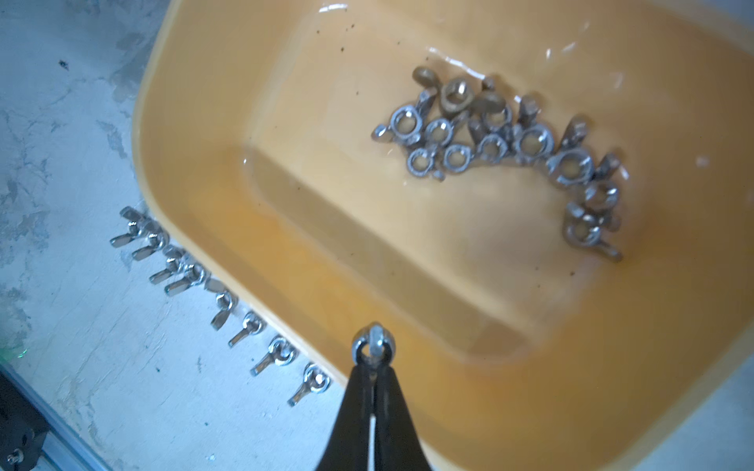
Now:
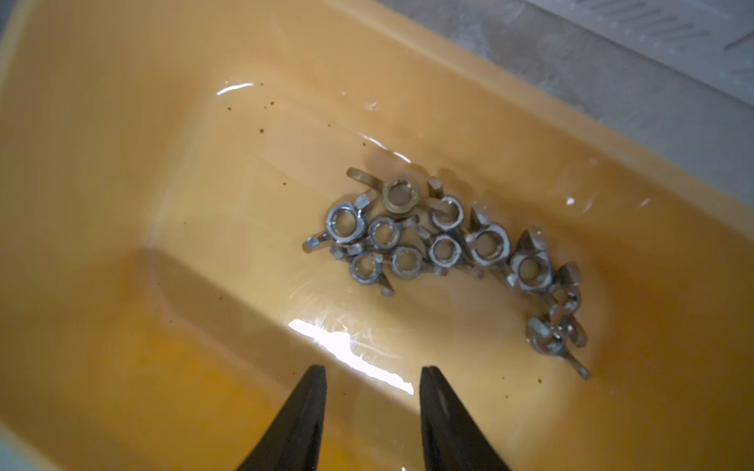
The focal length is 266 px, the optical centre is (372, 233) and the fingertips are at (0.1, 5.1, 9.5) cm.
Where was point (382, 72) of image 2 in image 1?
out of view
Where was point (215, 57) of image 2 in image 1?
out of view
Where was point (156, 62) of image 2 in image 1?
out of view
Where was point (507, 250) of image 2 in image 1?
[550, 147]
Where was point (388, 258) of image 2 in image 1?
[441, 155]
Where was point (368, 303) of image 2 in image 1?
[420, 195]
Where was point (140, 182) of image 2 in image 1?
[249, 87]
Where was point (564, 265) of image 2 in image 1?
[604, 158]
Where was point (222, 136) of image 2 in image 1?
[311, 54]
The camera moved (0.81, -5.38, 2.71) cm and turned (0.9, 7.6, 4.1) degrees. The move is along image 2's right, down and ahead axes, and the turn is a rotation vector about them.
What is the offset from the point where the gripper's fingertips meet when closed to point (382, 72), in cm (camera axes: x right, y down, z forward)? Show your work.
Match in image 1: out of view, so can't triangulate
Depth: about 8.5 cm
Right of the camera: about 0.3 cm
Down from the camera: about -4.8 cm
Offset = (right, down, depth) - fingertips = (0.3, -4.8, 8.5) - (0.1, 5.1, 9.5) = (0.2, -9.9, -1.0) cm
If I closed now, would that point be between the fingertips? no
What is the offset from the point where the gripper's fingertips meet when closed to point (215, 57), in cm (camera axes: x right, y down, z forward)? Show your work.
Match in image 1: out of view, so can't triangulate
Depth: about 12.7 cm
Right of the camera: about -7.5 cm
Down from the camera: about -7.9 cm
Offset = (right, down, depth) - fingertips = (-7.5, -7.9, 12.7) - (0.1, 5.1, 9.5) = (-7.6, -13.0, 3.2) cm
If I closed now, would that point be between the fingertips? no
